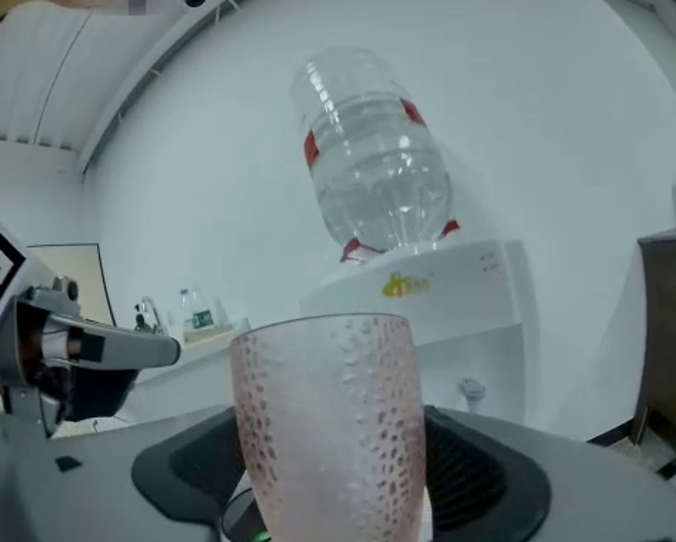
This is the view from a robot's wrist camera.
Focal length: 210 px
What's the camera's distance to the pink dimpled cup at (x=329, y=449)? ~4.9 cm.
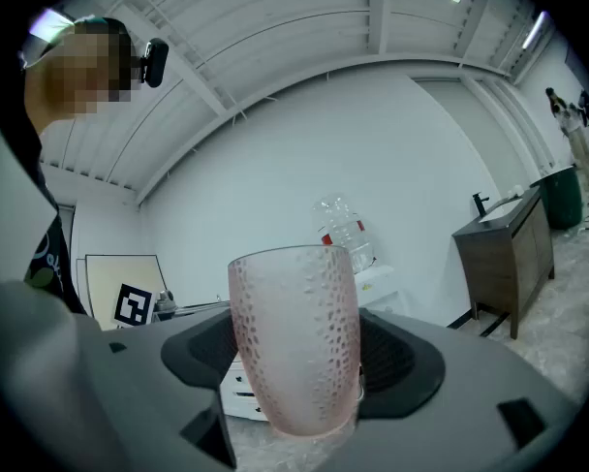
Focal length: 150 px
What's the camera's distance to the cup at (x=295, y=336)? ~5.5 cm.
